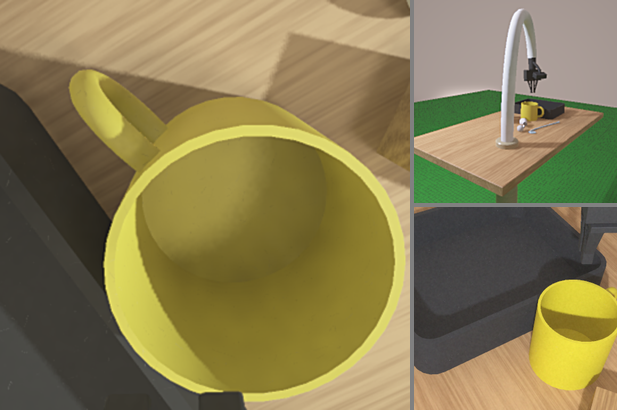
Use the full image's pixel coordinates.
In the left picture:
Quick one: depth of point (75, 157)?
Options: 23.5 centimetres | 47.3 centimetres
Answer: 23.5 centimetres
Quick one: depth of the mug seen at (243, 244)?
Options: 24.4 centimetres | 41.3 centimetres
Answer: 24.4 centimetres
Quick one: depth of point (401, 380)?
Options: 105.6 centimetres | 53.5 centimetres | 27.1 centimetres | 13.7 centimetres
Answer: 27.1 centimetres
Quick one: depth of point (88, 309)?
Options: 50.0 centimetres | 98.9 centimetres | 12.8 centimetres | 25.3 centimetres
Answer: 25.3 centimetres
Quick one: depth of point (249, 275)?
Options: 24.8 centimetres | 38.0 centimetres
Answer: 24.8 centimetres
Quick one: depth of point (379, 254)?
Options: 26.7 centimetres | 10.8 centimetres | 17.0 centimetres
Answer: 17.0 centimetres
